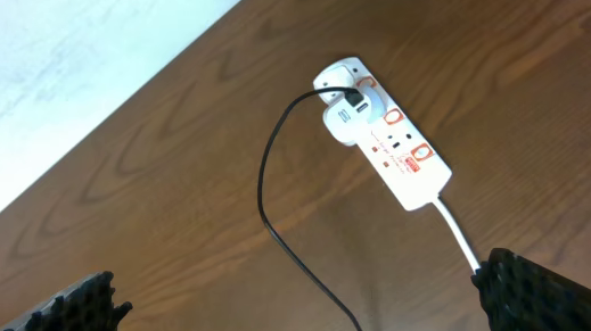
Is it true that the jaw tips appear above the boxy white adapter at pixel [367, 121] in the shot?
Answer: no
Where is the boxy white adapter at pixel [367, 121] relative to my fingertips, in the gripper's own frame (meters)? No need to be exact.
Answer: right: 0.09, down: 0.06, forward: 0.32
